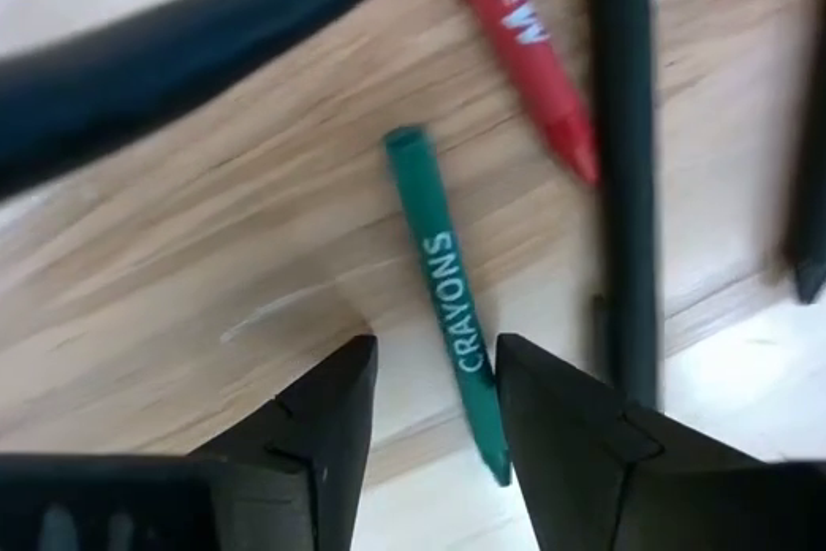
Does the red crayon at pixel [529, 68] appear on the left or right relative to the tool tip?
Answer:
For the red crayon at pixel [529, 68], it's right.
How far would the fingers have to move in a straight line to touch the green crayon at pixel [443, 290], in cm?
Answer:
The gap is 1.9 centimeters.
